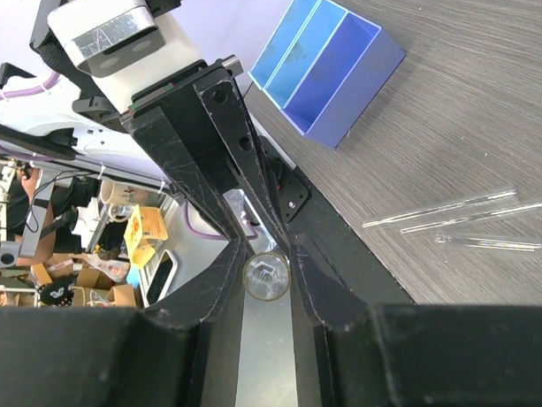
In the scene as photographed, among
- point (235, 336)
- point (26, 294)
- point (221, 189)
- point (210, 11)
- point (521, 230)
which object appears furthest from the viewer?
point (26, 294)

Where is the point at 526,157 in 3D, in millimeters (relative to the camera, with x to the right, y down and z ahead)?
(256, -47, 342)

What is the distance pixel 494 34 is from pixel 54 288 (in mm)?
3807

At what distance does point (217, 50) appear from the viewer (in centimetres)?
75.7

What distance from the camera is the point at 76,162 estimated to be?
75.2 cm

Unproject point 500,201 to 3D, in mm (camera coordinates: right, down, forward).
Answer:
(236, -2, 352)

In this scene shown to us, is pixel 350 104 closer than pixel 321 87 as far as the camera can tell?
Yes

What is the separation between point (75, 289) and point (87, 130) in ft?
10.844

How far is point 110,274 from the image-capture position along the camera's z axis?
3.292 meters

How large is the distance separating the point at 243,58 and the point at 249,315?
558 millimetres

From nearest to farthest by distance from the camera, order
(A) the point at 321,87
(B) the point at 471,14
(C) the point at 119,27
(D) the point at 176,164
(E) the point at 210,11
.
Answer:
(C) the point at 119,27, (D) the point at 176,164, (B) the point at 471,14, (A) the point at 321,87, (E) the point at 210,11

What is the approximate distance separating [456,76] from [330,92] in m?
0.183

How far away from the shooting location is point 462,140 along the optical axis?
15.50 inches

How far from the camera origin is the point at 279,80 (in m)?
0.584

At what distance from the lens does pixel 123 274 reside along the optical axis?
3.313m

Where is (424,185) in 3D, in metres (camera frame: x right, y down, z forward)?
(0.186, -0.022, 0.416)

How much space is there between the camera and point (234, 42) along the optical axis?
758mm

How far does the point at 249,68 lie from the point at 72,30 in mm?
701

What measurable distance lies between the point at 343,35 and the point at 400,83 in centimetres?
10.6

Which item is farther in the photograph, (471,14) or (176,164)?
(471,14)

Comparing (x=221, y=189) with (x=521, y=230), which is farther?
(x=521, y=230)

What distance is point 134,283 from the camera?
10.337ft

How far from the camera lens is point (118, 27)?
15.4 centimetres
